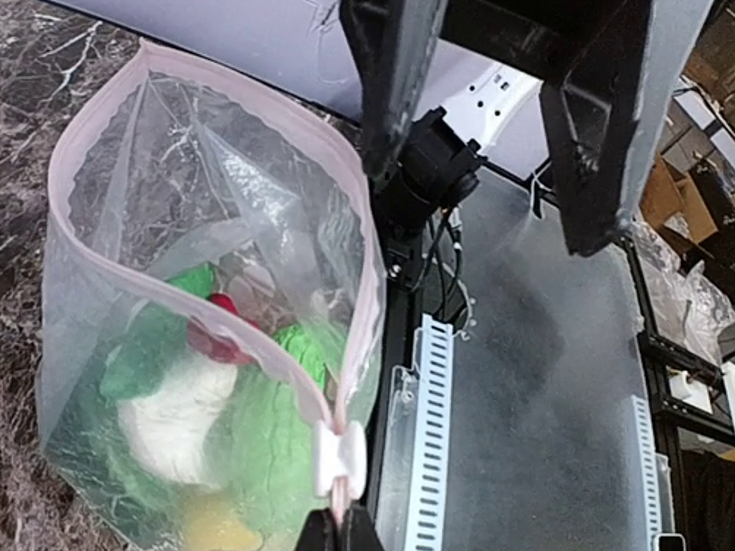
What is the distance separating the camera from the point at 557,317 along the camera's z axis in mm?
648

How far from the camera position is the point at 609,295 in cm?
75.3

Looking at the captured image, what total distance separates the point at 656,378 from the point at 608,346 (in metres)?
0.127

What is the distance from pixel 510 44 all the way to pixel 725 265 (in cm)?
382.2

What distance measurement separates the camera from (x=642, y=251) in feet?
3.738

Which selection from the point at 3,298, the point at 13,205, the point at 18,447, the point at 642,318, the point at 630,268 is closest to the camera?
the point at 18,447

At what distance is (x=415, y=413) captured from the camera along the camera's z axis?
460mm

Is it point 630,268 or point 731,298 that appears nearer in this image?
point 630,268

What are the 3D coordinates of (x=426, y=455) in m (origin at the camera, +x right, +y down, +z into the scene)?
(0.056, 0.165, 0.443)

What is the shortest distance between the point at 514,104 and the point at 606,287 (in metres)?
0.448

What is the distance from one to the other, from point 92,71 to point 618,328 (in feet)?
2.671

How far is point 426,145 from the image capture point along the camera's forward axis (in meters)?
0.477

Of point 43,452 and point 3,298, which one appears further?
point 3,298

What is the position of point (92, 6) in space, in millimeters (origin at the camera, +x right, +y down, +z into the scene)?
(-399, -397, 588)

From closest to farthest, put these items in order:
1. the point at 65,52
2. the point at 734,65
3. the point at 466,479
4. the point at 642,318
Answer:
the point at 466,479 → the point at 65,52 → the point at 642,318 → the point at 734,65

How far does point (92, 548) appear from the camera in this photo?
27.3cm

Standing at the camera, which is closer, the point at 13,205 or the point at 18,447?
the point at 18,447

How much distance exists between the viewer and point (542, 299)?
2.141 feet

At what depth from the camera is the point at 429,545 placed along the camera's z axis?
39.4cm

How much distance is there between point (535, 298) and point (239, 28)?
547 millimetres

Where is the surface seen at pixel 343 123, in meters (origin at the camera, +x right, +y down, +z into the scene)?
(-0.031, -0.204, 0.655)

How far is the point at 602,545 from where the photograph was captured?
0.480 metres

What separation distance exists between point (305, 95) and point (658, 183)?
3100mm
